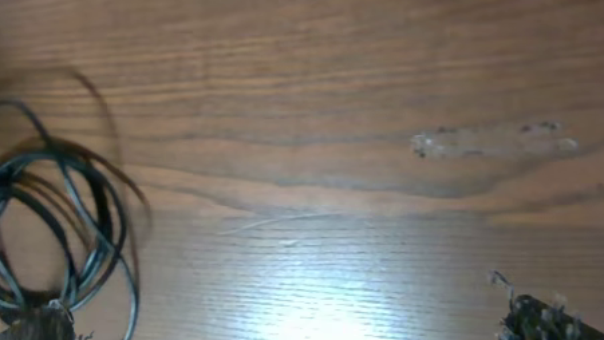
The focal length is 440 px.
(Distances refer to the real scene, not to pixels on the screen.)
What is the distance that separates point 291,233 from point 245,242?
0.03 m

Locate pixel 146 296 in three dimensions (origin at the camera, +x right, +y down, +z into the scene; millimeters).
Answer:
(-117, 95, 316)

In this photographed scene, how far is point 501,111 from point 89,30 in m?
0.27

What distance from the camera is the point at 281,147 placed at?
0.902ft

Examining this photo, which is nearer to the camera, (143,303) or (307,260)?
(307,260)

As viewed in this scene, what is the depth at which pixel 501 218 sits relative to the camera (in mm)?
248

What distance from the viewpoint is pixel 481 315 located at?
0.26 m

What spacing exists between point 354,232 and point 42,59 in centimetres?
25.9

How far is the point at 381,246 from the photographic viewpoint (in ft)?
0.88

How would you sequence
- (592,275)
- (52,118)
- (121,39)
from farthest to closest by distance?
(52,118), (121,39), (592,275)

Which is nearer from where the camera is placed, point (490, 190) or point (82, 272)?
point (490, 190)

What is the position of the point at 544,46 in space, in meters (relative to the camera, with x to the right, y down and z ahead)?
(0.124, -0.063, 0.233)

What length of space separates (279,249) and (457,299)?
0.11 meters

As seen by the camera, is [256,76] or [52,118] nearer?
[256,76]

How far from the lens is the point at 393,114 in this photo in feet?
0.84

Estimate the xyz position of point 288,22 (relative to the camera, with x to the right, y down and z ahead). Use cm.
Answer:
(-0.9, -8.8, 26.4)

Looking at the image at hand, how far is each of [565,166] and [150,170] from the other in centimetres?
25.4

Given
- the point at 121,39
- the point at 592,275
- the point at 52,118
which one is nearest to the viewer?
the point at 592,275

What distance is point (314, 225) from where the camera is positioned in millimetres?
276

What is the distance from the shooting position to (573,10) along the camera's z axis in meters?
0.23

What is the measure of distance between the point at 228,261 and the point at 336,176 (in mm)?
97

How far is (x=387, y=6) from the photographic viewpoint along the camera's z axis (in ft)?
0.82

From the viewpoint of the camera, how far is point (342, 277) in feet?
0.91
